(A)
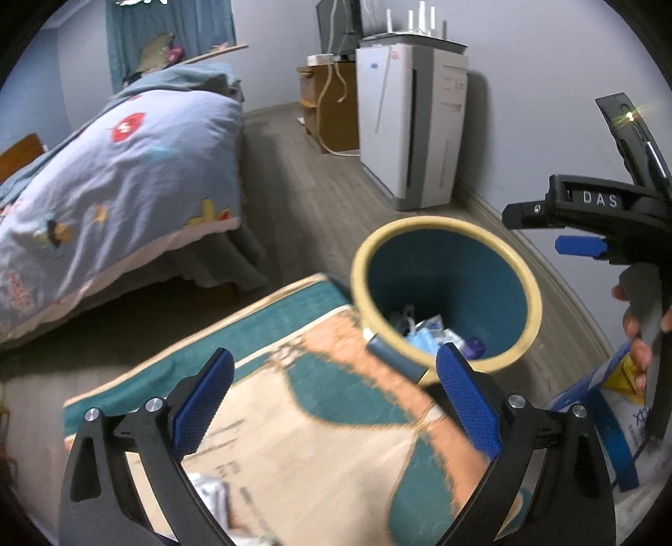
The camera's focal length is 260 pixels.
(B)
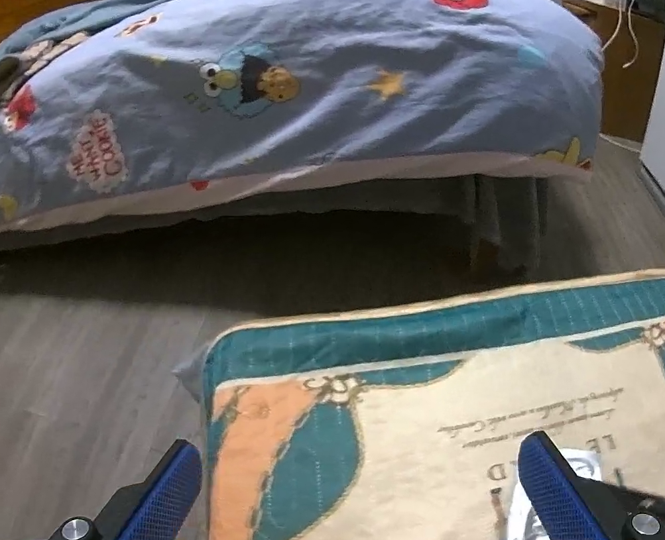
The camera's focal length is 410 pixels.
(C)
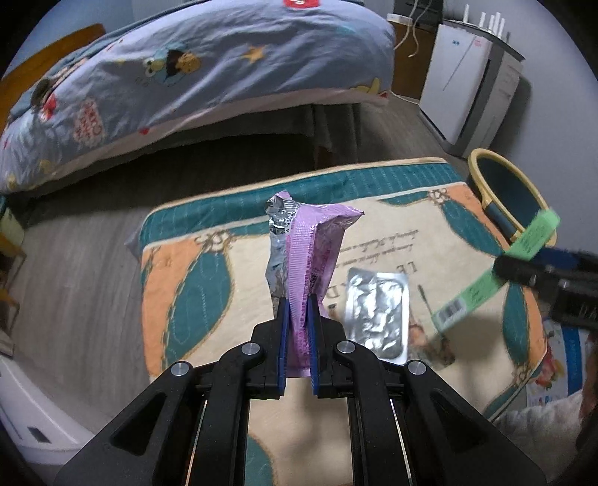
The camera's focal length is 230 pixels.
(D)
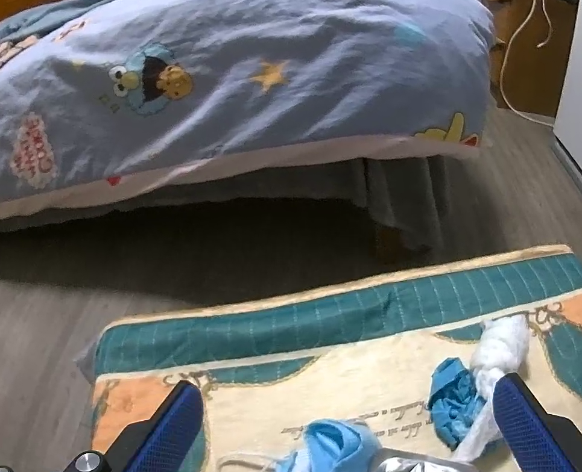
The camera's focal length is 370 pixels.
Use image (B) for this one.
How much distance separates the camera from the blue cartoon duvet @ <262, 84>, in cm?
53.3
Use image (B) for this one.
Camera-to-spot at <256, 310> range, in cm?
72.3
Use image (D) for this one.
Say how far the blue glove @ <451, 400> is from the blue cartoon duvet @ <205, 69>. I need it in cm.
49.9
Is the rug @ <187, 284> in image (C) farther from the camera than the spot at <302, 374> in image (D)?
No
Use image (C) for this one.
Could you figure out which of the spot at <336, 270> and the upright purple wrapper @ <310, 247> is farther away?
spot at <336, 270>
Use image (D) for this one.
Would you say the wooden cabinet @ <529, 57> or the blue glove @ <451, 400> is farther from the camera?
wooden cabinet
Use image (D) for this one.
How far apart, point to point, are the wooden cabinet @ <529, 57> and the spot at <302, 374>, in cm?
136.3
